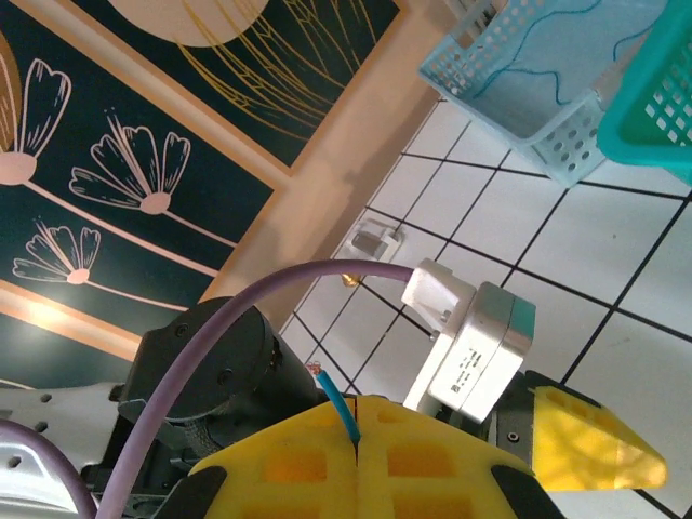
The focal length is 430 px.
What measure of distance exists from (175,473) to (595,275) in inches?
13.09

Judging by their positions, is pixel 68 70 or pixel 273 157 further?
pixel 273 157

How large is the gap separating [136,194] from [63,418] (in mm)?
431

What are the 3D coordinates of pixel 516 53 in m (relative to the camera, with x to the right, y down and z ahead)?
(0.226, -0.279, 0.562)

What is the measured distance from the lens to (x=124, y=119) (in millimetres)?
564

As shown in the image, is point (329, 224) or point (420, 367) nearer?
point (420, 367)

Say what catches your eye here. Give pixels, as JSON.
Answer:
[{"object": "blue cable", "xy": [342, 409]}]

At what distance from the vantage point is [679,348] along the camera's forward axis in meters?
0.28

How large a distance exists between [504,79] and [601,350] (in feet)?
1.27

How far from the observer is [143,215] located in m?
0.61

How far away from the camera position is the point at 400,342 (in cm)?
47.0

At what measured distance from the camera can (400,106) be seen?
72.4 cm

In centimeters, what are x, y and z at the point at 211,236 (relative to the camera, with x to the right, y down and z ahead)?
(-20.7, -4.3, 65.9)

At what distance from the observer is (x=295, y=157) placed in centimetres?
67.7

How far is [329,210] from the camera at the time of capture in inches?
28.63

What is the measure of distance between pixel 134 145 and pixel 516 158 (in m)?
0.49

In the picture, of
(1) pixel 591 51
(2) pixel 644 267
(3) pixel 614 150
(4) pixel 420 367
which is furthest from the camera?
(1) pixel 591 51

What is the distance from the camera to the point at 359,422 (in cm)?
7.7
